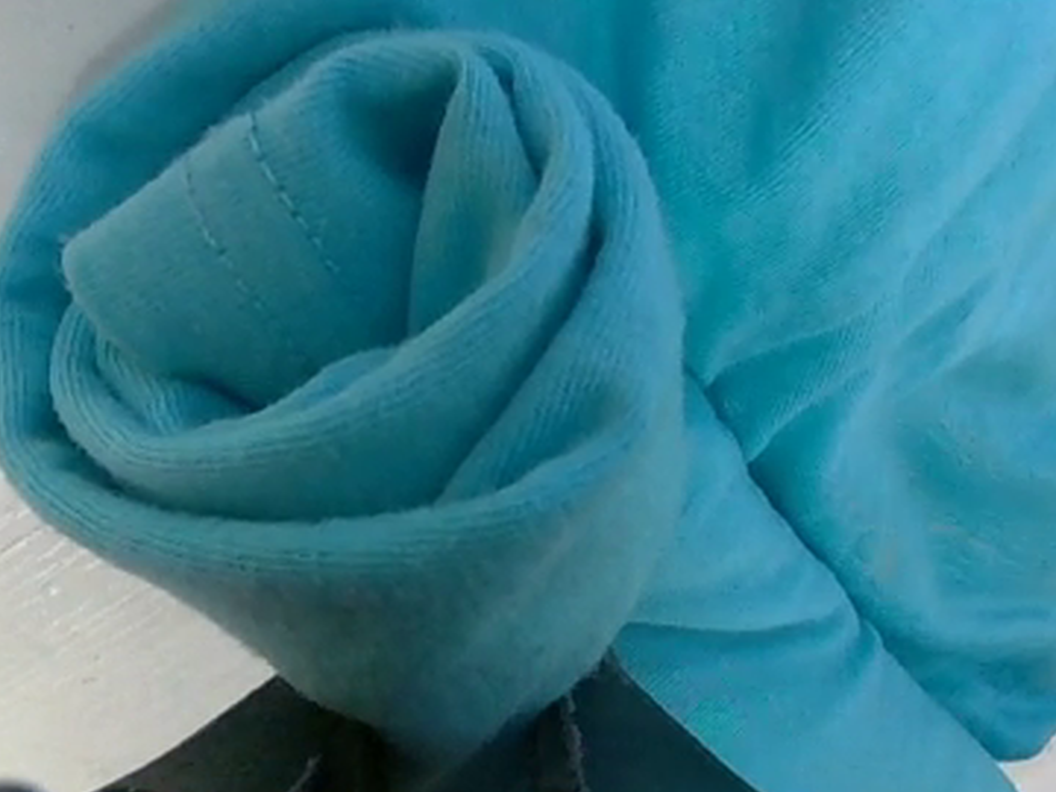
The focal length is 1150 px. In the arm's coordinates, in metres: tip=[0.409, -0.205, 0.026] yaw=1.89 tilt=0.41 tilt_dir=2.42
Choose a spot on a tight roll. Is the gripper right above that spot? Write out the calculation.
Tight roll: at (362, 400)
Where the gripper would land: (445, 515)
Gap right in the picture ≈ -0.017 m
Gap up in the picture ≈ 0.051 m
Picture right, in the arm's axes = (cos(yaw), sin(yaw)) = (cos(1.89), sin(1.89)) = (-0.314, 0.949)
Picture up, in the arm's axes = (-sin(yaw), cos(yaw)) = (-0.949, -0.314)
Move = gap right × picture right + gap up × picture up = -0.017 × (-0.314, 0.949) + 0.051 × (-0.949, -0.314) = (-0.043, -0.032) m
Target = tip + move = (0.409, -0.205) + (-0.043, -0.032) = (0.366, -0.237) m
Distance to move = √((-0.043)² + (-0.032)²) = 0.054 m
Lined up (within 0.02 m)? 0.054 ≥ 0.02, so no
